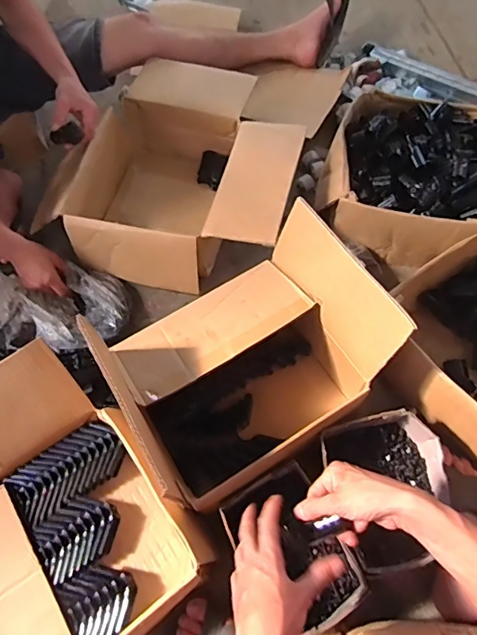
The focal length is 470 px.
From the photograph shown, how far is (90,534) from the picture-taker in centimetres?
66.1

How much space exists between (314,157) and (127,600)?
90.4 centimetres

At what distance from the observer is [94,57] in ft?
3.329

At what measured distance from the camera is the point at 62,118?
0.904 m

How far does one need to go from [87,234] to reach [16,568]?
0.546 metres

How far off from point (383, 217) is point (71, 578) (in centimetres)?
75.6

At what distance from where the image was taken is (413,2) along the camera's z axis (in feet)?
4.245

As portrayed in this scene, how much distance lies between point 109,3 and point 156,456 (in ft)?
4.537

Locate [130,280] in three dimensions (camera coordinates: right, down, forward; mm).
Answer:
(-213, -74, 936)

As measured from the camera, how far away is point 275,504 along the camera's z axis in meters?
0.563

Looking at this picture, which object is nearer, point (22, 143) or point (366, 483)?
point (366, 483)

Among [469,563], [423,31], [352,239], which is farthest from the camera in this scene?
[423,31]

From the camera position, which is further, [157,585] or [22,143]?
[22,143]

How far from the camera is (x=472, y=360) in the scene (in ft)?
2.669

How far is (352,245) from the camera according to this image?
0.909 metres

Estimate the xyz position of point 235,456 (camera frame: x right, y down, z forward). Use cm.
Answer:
(-0.5, 22.6, 76.6)

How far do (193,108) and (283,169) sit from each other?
26.6 centimetres

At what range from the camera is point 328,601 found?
0.677 meters

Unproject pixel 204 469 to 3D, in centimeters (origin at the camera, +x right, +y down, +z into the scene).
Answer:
(-5.4, 24.4, 75.6)

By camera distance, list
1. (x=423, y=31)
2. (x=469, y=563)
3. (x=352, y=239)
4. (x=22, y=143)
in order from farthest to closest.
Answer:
(x=423, y=31) > (x=22, y=143) > (x=352, y=239) > (x=469, y=563)

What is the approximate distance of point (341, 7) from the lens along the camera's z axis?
112.5cm

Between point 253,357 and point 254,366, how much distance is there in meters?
0.016
